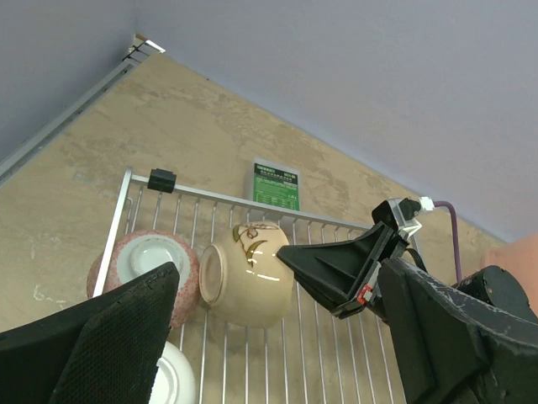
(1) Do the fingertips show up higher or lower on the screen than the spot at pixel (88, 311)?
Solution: higher
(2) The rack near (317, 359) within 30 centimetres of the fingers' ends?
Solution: no
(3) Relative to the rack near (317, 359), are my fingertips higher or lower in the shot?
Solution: higher
